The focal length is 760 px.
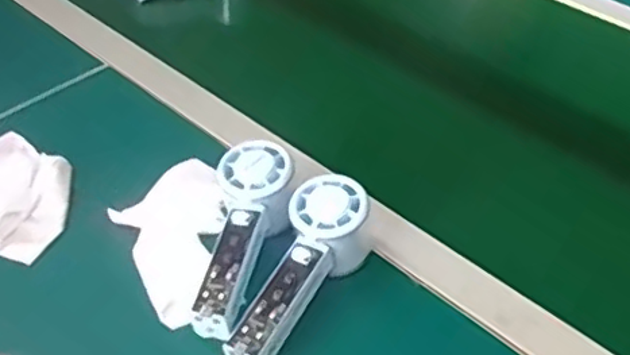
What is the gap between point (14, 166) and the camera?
26.95 inches

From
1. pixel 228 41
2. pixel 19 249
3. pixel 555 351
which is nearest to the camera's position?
pixel 555 351

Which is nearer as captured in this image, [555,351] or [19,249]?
[555,351]

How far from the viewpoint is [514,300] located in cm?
55.6

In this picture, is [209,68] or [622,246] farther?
[622,246]

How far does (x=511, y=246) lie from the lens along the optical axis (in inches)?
48.43

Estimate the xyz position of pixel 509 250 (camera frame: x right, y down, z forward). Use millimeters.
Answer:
(321, 121, 1233)

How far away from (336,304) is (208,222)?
13.0cm

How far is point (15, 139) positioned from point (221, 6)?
352mm

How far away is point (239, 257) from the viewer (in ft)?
1.854

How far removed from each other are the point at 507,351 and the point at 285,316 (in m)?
0.162

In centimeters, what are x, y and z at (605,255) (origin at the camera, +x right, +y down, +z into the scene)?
(47.4, 12.9, 120.4)

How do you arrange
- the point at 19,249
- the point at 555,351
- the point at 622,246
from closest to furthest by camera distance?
1. the point at 555,351
2. the point at 19,249
3. the point at 622,246

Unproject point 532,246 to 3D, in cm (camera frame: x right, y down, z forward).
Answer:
(35.9, 11.5, 122.8)

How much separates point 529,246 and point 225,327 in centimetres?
80.2

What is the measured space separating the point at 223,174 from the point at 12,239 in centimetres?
17.8

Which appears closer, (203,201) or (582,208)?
(203,201)

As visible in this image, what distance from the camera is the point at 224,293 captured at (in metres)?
0.547

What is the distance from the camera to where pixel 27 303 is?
2.016ft

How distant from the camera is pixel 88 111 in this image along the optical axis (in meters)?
0.821

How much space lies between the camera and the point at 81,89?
81.6cm

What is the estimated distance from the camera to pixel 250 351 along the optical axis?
513 millimetres

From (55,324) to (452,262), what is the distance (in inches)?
12.03
